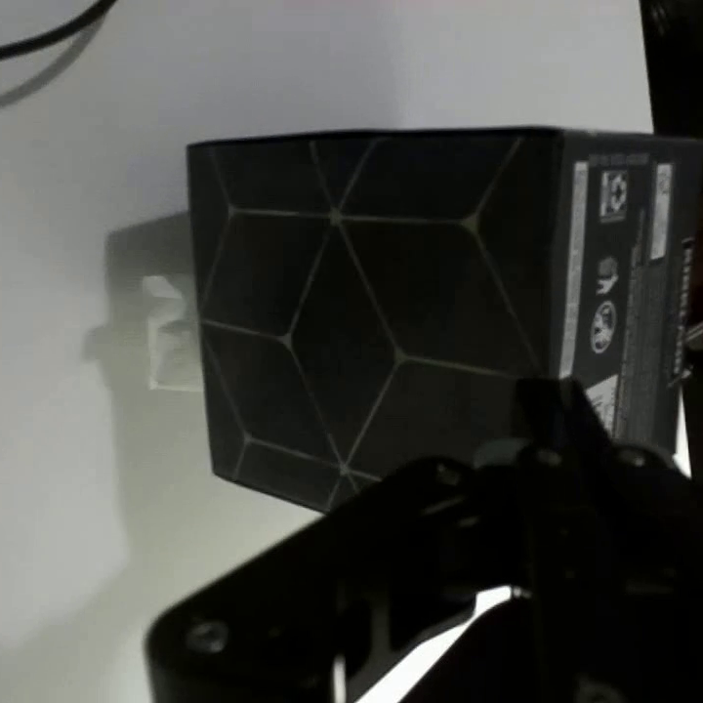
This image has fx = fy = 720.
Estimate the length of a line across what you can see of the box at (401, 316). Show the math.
Real size ≈ 16.0 cm
Edges: (199, 329), (686, 300)
Size in the image = √((686 − 199)² + (329 − 300)²) = 488 px
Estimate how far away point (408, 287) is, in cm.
18.6
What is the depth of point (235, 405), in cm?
24.4
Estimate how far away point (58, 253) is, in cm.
26.2
